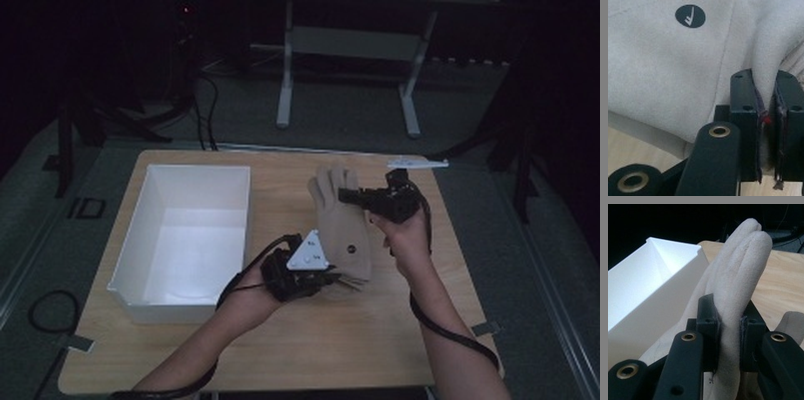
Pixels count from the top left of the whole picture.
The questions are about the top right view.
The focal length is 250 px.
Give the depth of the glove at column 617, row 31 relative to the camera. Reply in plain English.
The distance between the lens and the glove at column 617, row 31 is 5.2 inches.

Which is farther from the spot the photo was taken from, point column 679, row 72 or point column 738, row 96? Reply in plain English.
Looking at point column 679, row 72 and point column 738, row 96, the one further back is point column 679, row 72.

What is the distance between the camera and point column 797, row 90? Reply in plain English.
The camera is separated from point column 797, row 90 by 3.4 inches.

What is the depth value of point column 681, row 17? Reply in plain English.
The range from the camera to point column 681, row 17 is 5.4 inches.

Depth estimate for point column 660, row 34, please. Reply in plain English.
By my estimate, point column 660, row 34 is 5.6 inches from the camera.

